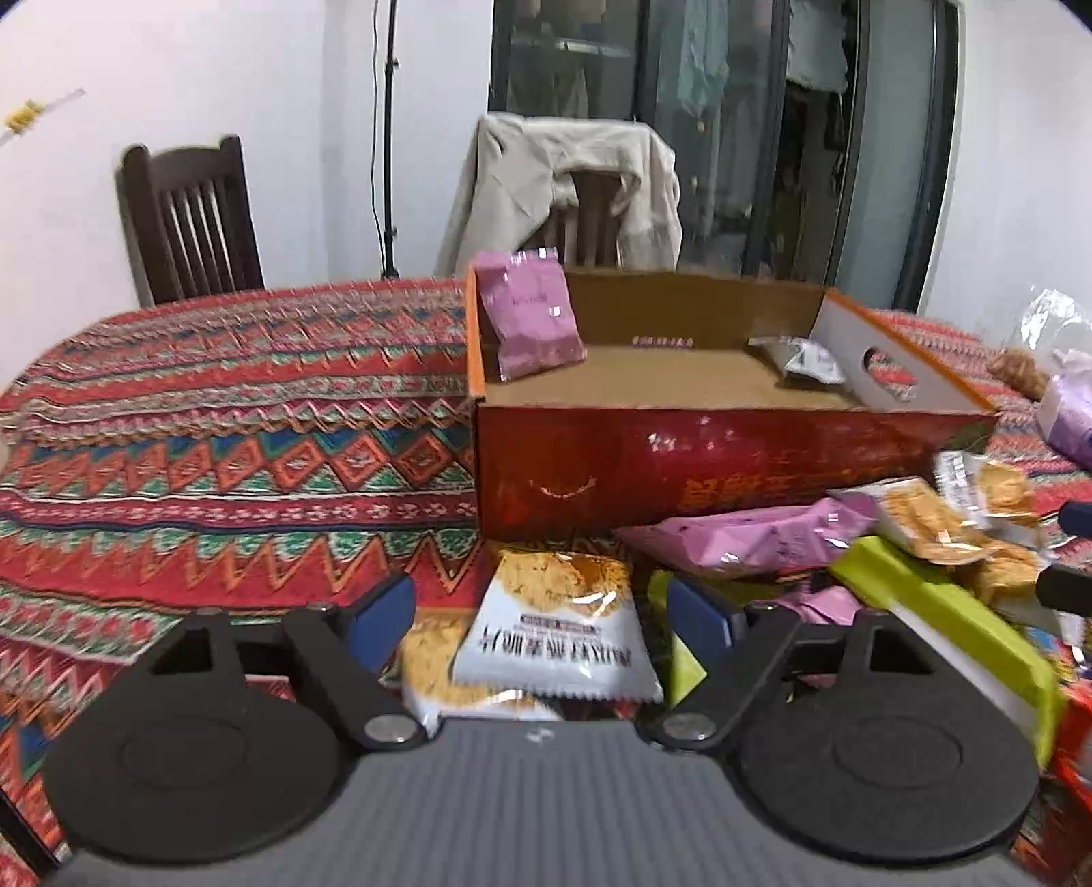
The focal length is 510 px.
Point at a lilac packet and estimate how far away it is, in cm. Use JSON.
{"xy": [521, 288], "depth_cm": 33.3}
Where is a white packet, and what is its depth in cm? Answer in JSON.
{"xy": [555, 626], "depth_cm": 16.1}
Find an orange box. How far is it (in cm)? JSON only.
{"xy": [639, 432], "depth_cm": 19.4}
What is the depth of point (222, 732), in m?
0.050
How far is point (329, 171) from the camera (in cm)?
148.2
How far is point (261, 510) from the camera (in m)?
0.224
